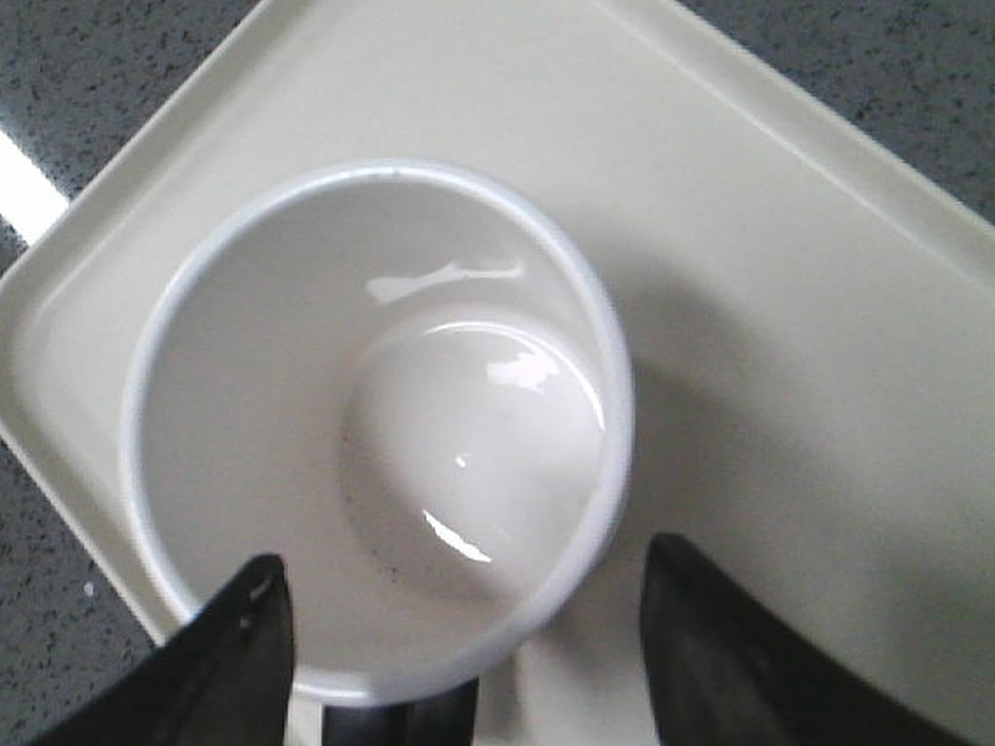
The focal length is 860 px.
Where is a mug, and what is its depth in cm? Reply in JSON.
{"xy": [381, 378], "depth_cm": 22.3}
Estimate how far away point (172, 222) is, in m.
0.27
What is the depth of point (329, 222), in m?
0.17
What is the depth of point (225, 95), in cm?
27.0
